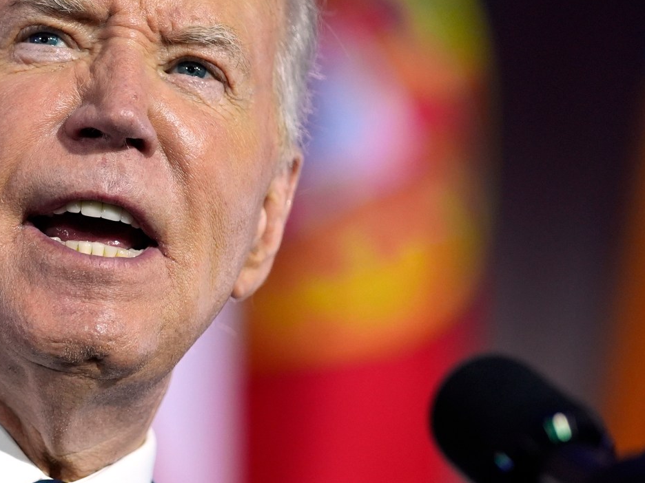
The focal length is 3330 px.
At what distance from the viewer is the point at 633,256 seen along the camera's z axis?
7.63 m

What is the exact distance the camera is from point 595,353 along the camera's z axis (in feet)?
26.7

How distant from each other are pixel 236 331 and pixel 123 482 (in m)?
3.59

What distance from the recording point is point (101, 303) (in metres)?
3.33

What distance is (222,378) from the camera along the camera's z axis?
23.7 feet

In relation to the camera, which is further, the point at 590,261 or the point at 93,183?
the point at 590,261

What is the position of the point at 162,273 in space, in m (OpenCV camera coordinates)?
(-0.16, 0.03, 3.41)

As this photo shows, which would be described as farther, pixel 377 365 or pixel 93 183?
pixel 377 365

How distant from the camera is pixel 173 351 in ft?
11.5

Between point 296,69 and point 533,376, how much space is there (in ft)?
5.71

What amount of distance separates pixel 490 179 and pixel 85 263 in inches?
184

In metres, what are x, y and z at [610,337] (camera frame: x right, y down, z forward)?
(0.69, 0.23, 8.09)

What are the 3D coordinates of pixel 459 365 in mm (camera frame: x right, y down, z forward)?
(111, 101, 2702)

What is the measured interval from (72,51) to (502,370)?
1.11 metres

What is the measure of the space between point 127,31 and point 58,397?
0.41 meters

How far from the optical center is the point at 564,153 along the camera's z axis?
8202mm

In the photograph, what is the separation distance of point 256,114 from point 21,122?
1.50 ft

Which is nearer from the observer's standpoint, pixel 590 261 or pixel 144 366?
pixel 144 366

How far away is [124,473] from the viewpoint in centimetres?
369

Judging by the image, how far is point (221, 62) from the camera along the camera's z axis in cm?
375

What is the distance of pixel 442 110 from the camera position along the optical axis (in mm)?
7212
